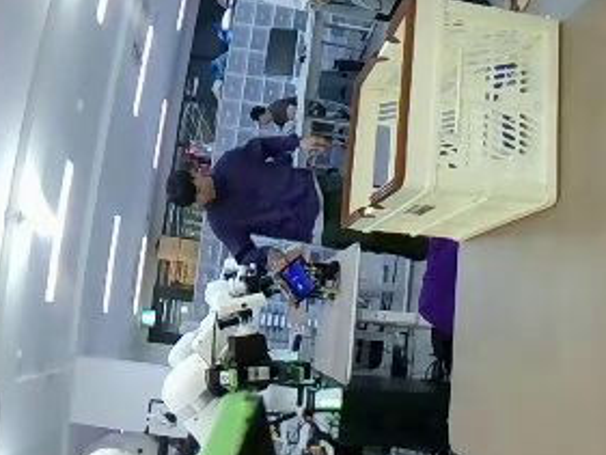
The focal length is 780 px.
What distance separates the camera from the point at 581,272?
0.84m

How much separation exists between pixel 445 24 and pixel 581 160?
234mm

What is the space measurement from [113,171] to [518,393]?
529.7cm

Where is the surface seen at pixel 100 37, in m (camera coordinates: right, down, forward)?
(-1.460, -1.304, 5.301)

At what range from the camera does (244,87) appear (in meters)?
6.22

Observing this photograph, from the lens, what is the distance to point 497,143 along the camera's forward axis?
2.989 feet

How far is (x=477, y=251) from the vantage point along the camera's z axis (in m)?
1.19

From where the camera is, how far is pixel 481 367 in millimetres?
1115

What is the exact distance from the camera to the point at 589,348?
0.79 meters

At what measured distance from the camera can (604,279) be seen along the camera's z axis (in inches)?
30.55

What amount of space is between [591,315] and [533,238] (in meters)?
0.20

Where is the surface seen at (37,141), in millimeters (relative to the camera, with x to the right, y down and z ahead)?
(-1535, -464, 4312)

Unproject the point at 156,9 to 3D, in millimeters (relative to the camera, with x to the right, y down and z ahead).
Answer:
(-1190, -1688, 5945)

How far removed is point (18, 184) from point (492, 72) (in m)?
3.71

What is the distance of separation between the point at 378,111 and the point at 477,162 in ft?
1.27

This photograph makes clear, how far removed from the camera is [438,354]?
3932 mm

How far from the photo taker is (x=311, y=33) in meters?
5.87
